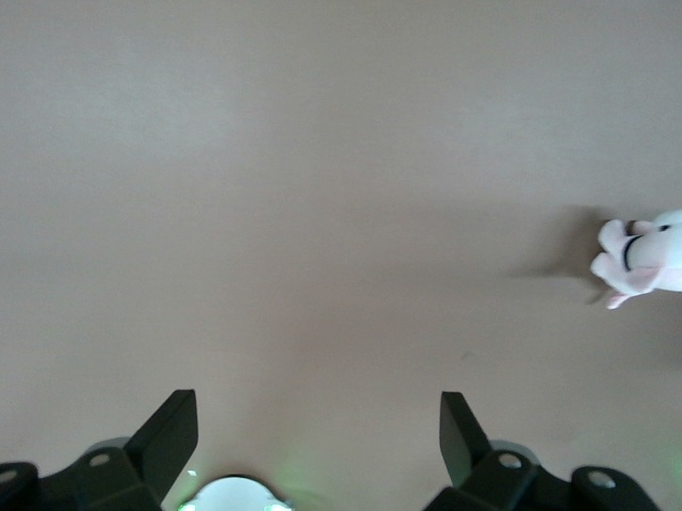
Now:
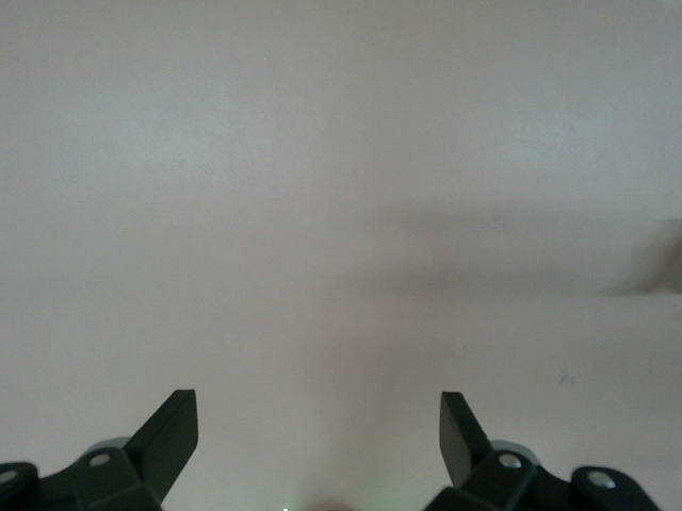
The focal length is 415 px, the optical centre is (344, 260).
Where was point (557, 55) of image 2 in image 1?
[466, 36]
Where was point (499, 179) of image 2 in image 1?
[406, 155]
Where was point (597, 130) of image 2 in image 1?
[503, 113]
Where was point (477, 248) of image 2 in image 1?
[384, 223]
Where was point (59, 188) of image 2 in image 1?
out of view
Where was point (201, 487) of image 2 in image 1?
hidden
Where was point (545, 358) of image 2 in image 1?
[448, 334]
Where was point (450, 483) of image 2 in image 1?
on the gripper
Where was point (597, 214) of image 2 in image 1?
[501, 196]
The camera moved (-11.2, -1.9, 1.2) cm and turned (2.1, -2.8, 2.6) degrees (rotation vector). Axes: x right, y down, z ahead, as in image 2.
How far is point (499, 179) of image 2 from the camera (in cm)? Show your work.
Same point in image 1: (406, 155)
Lens distortion: small
With the camera's turn undone = (406, 155) rotated by (-2.1, 2.8, -2.6) degrees = (422, 167)
Parallax in x = 422 − 499 = -77 px
Pixels from centre = 422 − 344 = 78 px
Depth = (focal length × move right − pixels from centre × move ahead) ÷ parallax = (415 × (-11.2) − 78 × 1.2) ÷ (-77) = (-4648 − 93.6) ÷ (-77) = -4741.6 ÷ (-77) = 61.6 cm
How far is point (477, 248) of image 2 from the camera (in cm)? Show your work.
Same point in image 1: (384, 223)
Lens distortion: small
With the camera's turn undone = (384, 223) rotated by (-2.1, 2.8, -2.6) degrees = (403, 236)
Parallax in x = 403 − 477 = -74 px
Pixels from centre = 403 − 344 = 59 px
Depth = (focal length × move right − pixels from centre × move ahead) ÷ parallax = (415 × (-11.2) − 59 × 1.2) ÷ (-74) = (-4648 − 70.8) ÷ (-74) = -4718.8 ÷ (-74) = 63.8 cm
